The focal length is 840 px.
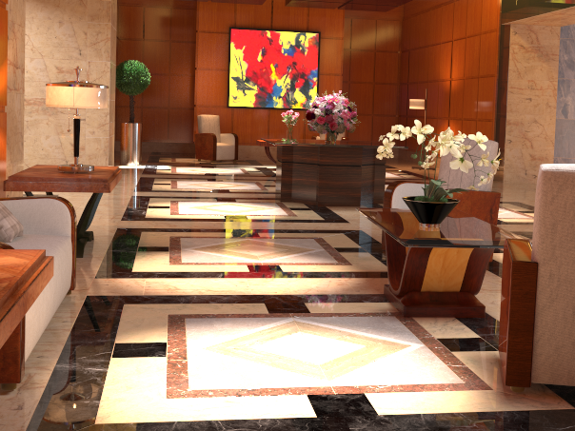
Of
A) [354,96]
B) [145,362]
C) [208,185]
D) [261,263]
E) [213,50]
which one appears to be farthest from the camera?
[354,96]

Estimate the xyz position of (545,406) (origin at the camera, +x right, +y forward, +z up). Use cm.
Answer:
(102, 336, -76)

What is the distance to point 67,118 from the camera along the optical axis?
13320 millimetres

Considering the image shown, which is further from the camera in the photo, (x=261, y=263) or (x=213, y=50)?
(x=213, y=50)

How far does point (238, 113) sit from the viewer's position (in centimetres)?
1835

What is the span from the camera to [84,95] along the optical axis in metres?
6.22

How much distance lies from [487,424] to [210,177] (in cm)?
1080

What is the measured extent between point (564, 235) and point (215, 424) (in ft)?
4.97

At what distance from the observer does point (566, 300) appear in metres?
3.35

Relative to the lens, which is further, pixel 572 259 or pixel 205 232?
pixel 205 232

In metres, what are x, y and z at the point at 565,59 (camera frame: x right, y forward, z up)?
(4.86, 14.44, 2.73)

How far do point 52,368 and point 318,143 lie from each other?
6782mm

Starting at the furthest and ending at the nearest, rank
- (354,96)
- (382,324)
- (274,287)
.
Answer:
1. (354,96)
2. (274,287)
3. (382,324)

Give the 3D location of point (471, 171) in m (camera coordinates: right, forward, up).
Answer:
(1.41, 6.41, 0.34)

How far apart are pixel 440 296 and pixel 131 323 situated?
5.69ft

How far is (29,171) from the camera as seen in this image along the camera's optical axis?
6.44 m

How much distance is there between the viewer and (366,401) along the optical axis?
3.38 metres

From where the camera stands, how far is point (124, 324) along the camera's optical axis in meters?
4.45

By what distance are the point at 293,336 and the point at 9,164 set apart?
3904 mm

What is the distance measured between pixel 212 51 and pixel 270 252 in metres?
12.1

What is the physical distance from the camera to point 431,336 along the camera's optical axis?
4.36 m

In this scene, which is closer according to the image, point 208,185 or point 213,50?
point 208,185

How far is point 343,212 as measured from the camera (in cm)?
951
